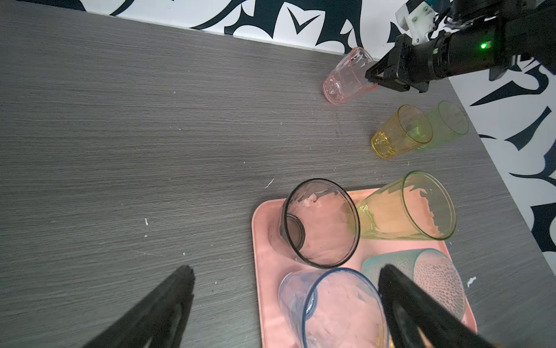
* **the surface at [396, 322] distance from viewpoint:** 77 mm.
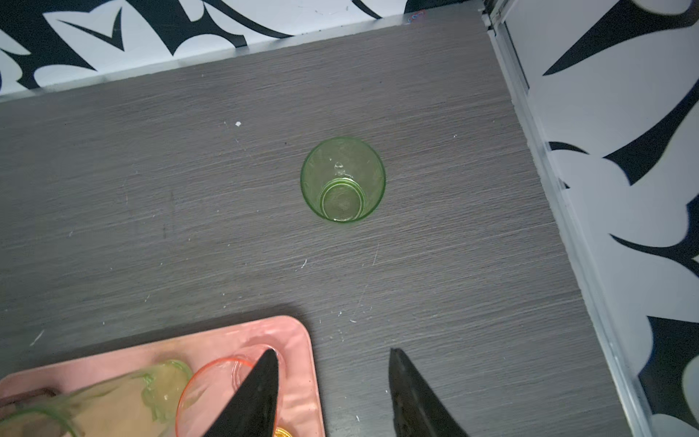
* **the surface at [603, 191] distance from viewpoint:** 319 mm.
